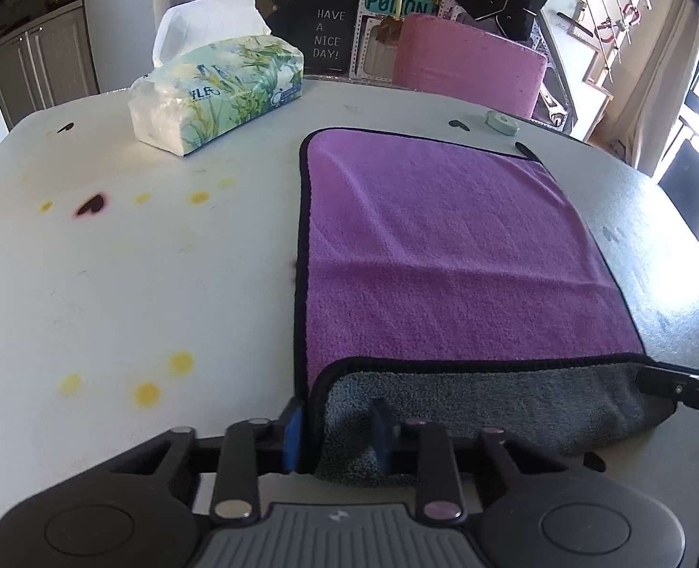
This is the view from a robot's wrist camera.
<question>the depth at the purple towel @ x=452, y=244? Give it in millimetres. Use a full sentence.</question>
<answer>The camera is separated from the purple towel @ x=452, y=244 by 246 millimetres.</answer>
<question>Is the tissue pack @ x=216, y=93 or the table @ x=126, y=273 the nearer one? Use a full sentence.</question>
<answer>Between the tissue pack @ x=216, y=93 and the table @ x=126, y=273, the one more in the foreground is the table.</answer>
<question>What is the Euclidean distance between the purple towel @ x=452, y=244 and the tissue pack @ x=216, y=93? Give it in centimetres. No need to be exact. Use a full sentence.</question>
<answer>The actual distance between the purple towel @ x=452, y=244 and the tissue pack @ x=216, y=93 is close to 23 centimetres.</answer>
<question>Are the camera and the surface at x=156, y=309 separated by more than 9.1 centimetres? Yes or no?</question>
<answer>Yes.</answer>
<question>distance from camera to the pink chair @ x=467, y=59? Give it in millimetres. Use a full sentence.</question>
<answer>The estimated depth of the pink chair @ x=467, y=59 from the camera is 1314 millimetres.</answer>
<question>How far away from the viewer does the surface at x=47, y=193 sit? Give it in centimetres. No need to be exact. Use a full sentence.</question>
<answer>From the viewpoint of this photo, the surface at x=47, y=193 is 24 centimetres away.</answer>
